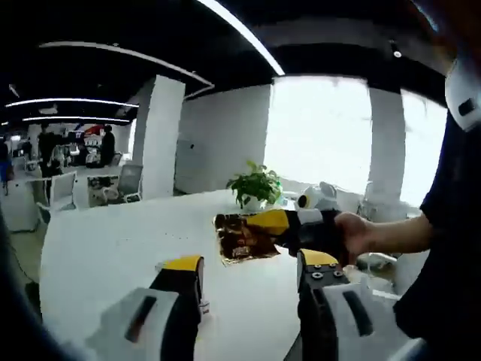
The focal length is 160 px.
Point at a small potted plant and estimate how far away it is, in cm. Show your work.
Location: (256, 187)
Edges: (242, 174), (272, 204)
Size in pixels = sqrt((272 - 242)**2 + (204 - 174)**2) = 42 px
Physical size ~ 31.0 cm
Distance from the camera = focal length * physical size / size in pixels = 160 * 31.0 / 42 = 118.1 cm
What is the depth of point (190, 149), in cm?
356.4
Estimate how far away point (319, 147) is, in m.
2.246
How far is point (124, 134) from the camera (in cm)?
438.5
